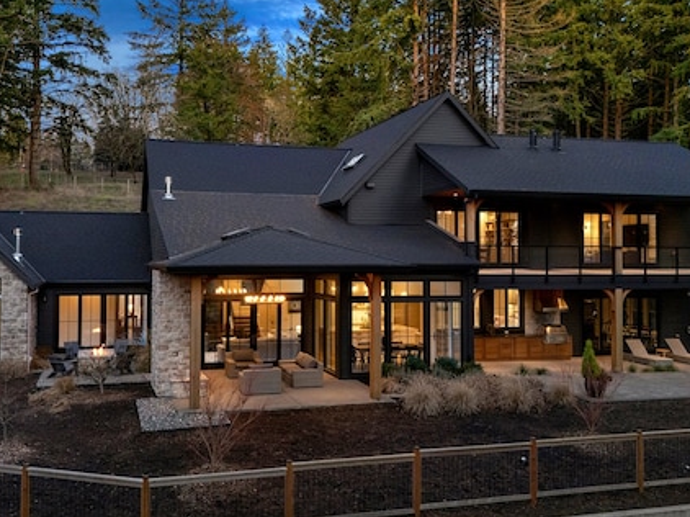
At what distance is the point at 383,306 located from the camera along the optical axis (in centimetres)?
1578

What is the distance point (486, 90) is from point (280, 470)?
34.2 meters

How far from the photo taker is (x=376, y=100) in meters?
34.4

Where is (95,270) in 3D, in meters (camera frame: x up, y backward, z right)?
(-0.36, -17.82, -7.39)

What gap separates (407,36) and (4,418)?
2690cm

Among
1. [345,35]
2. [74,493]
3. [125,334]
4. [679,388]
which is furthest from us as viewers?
[345,35]

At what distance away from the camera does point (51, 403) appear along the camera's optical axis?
12505mm

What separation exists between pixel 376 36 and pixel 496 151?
1513 cm

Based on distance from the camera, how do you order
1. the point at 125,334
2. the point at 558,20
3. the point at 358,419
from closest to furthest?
the point at 358,419 < the point at 125,334 < the point at 558,20

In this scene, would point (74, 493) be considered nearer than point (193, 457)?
Yes

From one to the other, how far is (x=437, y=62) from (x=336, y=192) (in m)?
19.0

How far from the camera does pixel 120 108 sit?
43.2 m

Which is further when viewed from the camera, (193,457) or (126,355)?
(126,355)

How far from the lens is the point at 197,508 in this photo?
24.6ft

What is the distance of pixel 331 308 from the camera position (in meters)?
16.0

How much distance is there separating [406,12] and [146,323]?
21.0 m

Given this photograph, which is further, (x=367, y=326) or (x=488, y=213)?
(x=488, y=213)

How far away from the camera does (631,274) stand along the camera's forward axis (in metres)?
18.0

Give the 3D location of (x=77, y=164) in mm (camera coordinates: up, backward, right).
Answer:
(8557, -54421, -24321)

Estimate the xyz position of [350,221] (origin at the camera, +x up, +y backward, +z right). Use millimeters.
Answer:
(1068, -17704, 147)

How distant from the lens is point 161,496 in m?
7.70

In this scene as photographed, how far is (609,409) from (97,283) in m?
13.6

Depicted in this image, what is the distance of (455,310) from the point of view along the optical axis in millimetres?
16444
